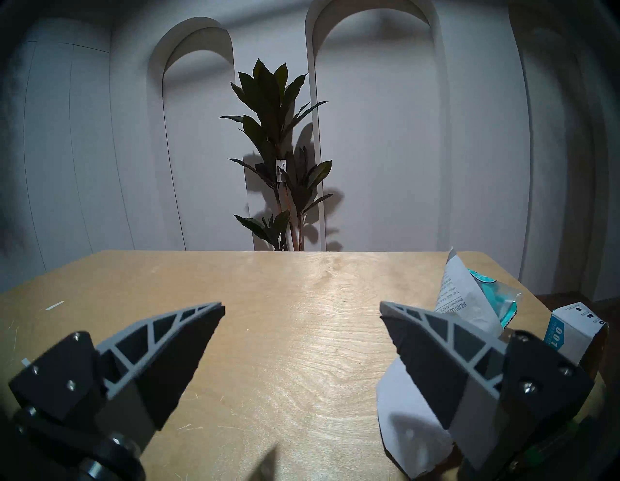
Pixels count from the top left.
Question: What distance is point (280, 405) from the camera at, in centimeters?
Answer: Point (280, 405) sits about 18.7 cm away.

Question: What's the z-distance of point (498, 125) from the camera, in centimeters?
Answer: About 113.7 cm.

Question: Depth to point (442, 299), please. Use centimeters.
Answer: 23.9 cm or so.

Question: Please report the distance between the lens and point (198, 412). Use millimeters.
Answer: It's roughly 180 mm from the lens.

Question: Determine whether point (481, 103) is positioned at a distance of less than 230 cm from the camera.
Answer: yes

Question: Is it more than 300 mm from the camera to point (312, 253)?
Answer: yes

